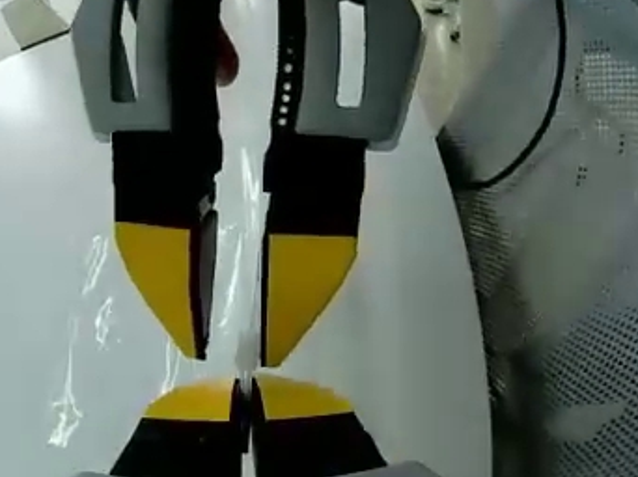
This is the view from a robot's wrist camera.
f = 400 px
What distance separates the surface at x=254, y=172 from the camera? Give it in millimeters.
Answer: 307
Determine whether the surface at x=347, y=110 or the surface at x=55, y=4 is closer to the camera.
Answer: surface at x=347, y=110
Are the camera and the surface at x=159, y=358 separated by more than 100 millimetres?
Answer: Yes
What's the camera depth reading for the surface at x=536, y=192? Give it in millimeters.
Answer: 229
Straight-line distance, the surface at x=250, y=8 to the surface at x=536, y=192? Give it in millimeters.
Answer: 510
